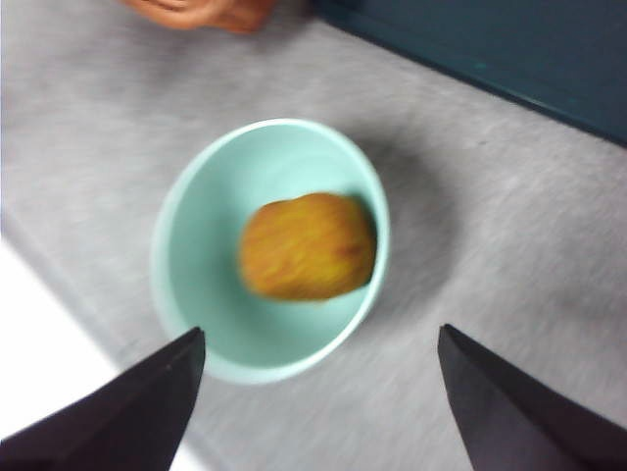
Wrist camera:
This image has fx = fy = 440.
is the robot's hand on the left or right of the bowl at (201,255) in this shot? right
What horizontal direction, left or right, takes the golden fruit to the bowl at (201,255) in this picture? left
